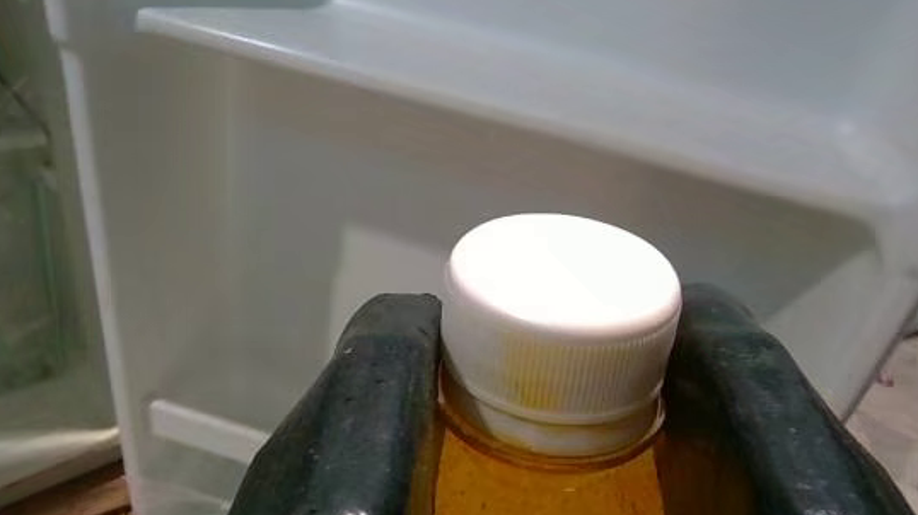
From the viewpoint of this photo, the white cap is 75 millimetres away.
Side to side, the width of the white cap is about 26 millimetres.
